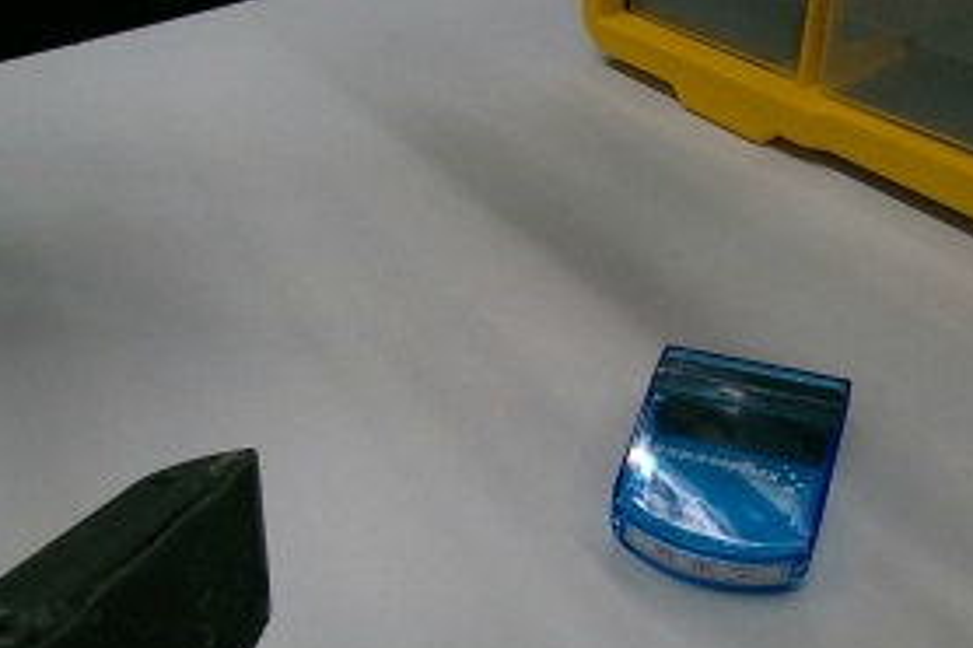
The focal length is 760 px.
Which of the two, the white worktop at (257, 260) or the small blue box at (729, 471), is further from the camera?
The white worktop
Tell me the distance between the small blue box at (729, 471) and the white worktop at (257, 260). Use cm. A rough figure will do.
21cm
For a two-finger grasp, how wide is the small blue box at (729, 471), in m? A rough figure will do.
0.05m
